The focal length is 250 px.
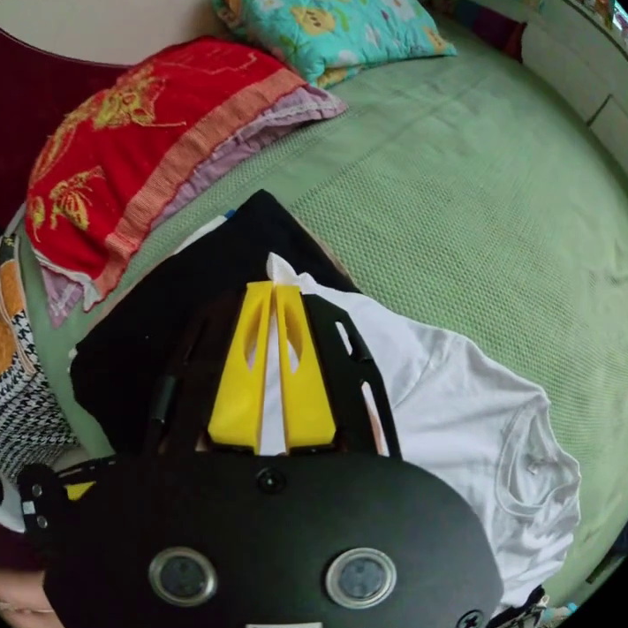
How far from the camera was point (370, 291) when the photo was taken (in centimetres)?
31.5

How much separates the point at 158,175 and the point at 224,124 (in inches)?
5.36

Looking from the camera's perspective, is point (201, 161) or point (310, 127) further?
point (310, 127)

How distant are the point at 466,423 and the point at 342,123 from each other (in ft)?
1.686

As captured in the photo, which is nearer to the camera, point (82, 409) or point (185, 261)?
point (185, 261)

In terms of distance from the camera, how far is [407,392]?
254 millimetres

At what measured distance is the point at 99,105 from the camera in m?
0.226

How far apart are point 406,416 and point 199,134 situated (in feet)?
1.599

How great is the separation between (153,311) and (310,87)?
45.3cm

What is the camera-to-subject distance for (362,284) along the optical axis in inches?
12.53

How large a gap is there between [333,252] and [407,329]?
0.461 feet

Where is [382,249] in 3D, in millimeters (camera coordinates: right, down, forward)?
(96, -87, 326)

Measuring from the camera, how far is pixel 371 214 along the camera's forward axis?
1.108 feet

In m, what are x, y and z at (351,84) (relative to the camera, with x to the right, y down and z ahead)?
(0.100, -0.494, 0.393)

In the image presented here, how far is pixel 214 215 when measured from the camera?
34.1 centimetres

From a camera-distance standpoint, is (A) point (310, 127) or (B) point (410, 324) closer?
(B) point (410, 324)

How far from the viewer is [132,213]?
0.997 ft

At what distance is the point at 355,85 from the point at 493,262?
1.502ft

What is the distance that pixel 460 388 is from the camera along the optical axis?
0.882ft

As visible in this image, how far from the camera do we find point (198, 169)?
328mm

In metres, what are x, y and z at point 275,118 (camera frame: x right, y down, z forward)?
(-0.055, -0.318, 0.322)
